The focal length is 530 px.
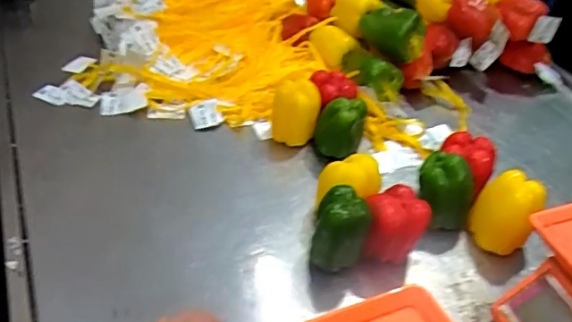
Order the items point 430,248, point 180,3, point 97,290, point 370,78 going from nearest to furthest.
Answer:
1. point 97,290
2. point 430,248
3. point 370,78
4. point 180,3

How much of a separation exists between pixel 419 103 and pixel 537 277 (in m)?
0.478

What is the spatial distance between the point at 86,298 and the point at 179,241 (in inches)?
5.48

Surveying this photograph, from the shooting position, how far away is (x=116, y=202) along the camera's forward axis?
788 millimetres

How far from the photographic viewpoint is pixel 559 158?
0.908 m

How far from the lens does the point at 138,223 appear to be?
29.89 inches

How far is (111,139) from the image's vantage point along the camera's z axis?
89.2 centimetres

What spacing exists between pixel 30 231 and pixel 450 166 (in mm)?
576

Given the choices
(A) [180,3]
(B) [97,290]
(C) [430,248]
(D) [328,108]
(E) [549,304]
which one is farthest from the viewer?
(A) [180,3]

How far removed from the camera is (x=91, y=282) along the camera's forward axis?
26.41 inches

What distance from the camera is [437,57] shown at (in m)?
1.069

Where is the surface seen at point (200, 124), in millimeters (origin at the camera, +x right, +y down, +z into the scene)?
(-145, -62, 903)

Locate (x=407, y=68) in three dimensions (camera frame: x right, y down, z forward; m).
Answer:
(0.232, -0.176, 1.009)

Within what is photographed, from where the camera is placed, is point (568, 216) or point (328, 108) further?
point (328, 108)

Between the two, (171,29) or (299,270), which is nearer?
(299,270)

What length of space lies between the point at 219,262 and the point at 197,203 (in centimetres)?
13.8

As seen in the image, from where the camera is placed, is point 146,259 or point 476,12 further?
point 476,12

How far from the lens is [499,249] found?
736 mm

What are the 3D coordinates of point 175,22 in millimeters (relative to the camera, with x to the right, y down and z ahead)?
(-222, -278, 1067)

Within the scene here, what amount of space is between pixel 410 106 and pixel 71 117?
0.617m

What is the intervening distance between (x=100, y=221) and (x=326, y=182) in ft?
1.077

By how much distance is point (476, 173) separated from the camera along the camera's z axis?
2.553 feet

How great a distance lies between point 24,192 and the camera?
2.485 feet
